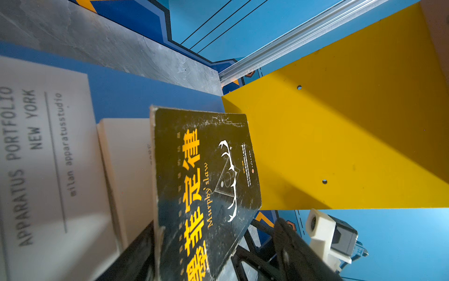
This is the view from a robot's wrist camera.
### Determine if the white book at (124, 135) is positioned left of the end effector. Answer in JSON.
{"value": true}

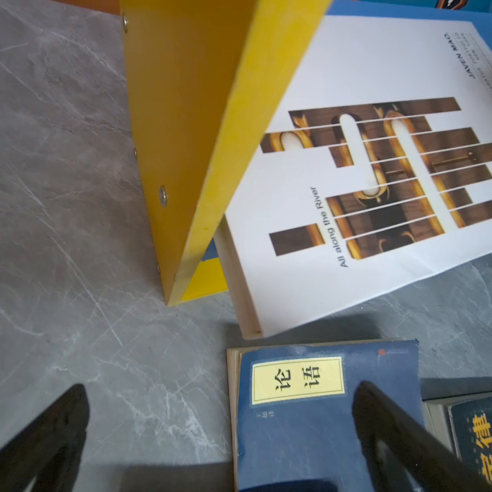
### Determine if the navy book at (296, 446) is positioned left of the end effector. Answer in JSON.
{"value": false}

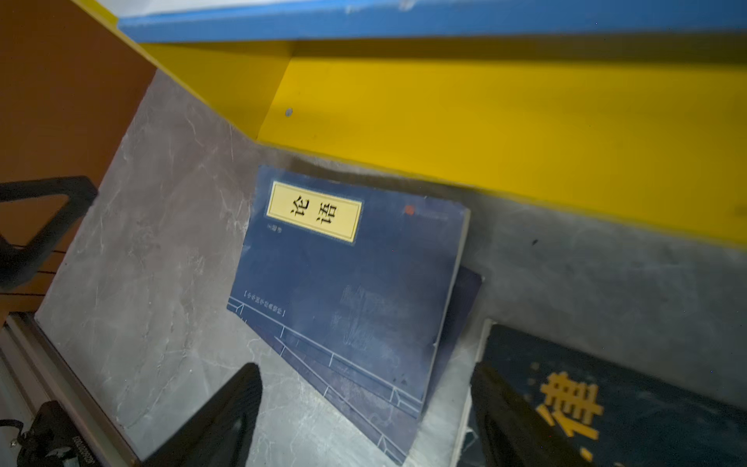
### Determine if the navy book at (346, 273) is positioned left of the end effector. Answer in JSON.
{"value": true}

